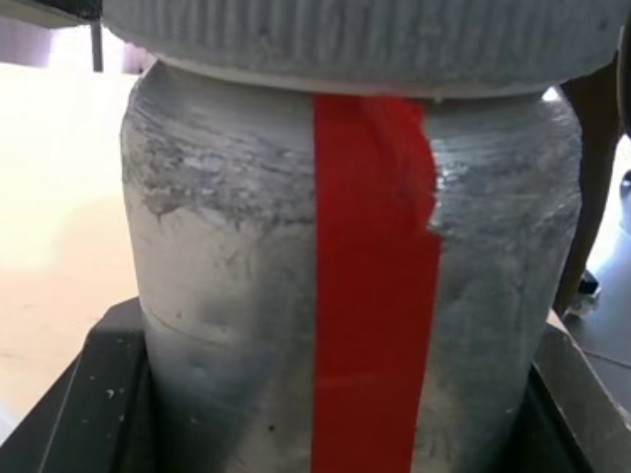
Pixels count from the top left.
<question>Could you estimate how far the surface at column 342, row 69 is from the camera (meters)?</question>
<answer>roughly 0.054 meters</answer>
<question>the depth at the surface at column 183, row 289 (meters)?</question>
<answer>roughly 0.061 meters</answer>
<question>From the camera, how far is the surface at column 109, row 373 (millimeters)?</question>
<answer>roughly 69 millimeters</answer>
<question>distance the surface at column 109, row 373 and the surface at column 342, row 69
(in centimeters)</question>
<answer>roughly 4.0 centimeters</answer>
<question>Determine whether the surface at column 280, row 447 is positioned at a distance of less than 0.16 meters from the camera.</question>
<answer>yes</answer>
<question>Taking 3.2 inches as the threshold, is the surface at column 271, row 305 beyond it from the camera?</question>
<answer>no</answer>
